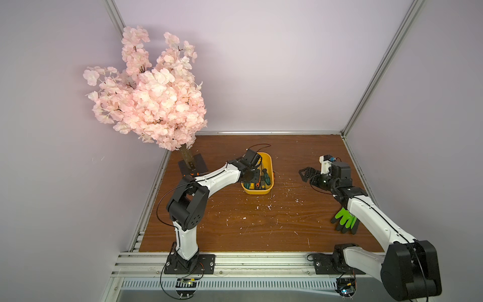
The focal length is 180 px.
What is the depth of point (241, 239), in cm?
81.1
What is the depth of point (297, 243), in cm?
80.6
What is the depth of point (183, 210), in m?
0.502
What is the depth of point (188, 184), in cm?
50.9
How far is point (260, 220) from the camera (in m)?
0.866
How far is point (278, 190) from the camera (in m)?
0.967
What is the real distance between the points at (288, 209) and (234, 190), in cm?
29.0
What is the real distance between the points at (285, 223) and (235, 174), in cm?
40.5
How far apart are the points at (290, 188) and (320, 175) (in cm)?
24.1
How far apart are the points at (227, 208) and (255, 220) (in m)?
0.152
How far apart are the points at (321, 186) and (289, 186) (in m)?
0.250
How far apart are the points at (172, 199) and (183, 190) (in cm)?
4.1
